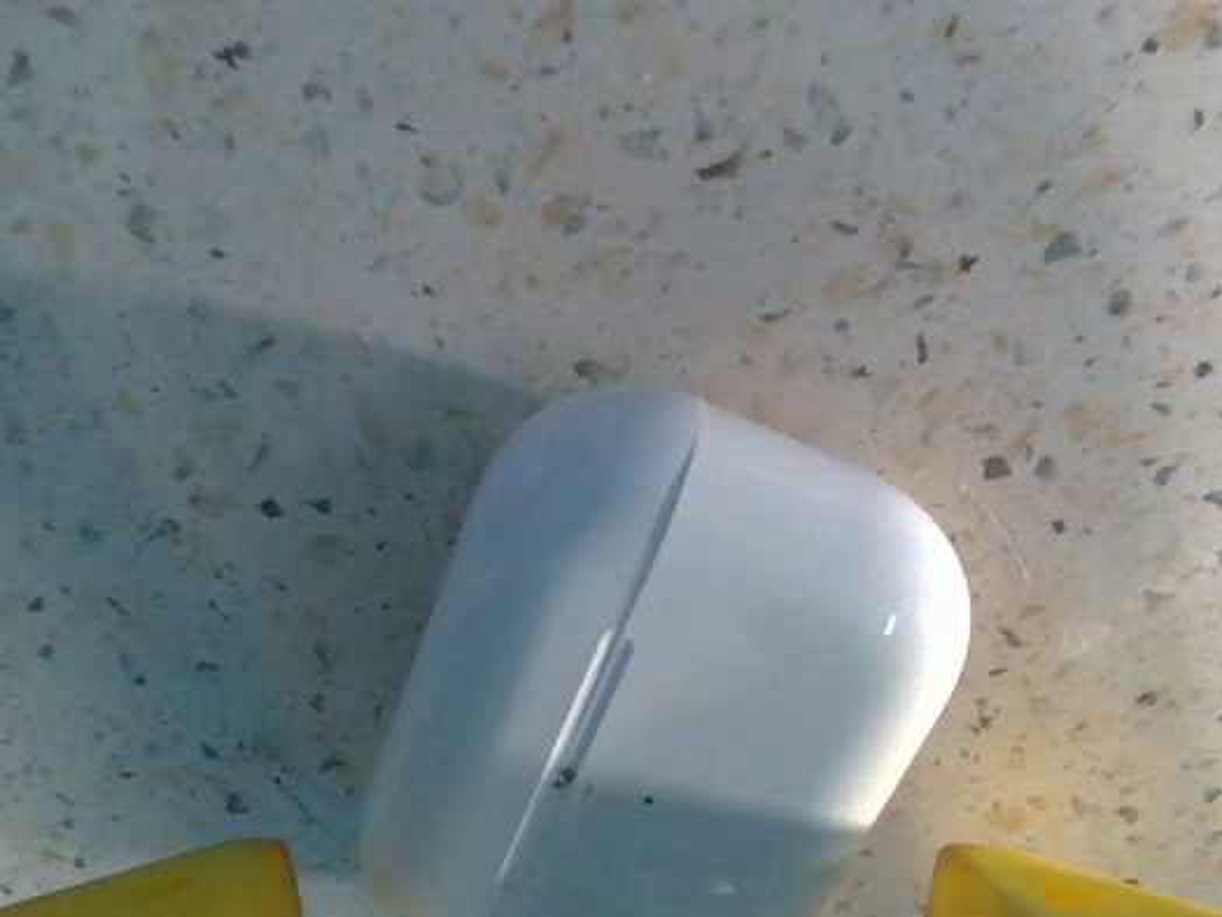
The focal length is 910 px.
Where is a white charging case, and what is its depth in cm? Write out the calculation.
Pixel: (668, 701)
Endpoints: (433, 614), (883, 807)
Size in pixels = √((883 - 433)² + (807 - 614)²) = 490 px
True size ≈ 4.2 cm
Distance from the camera = focal length · true size / size in pixels = 910 · 4.2 / 490 = 7.8 cm
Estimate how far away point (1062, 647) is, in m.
0.091
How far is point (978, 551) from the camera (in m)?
0.088
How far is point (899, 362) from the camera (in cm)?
8.3
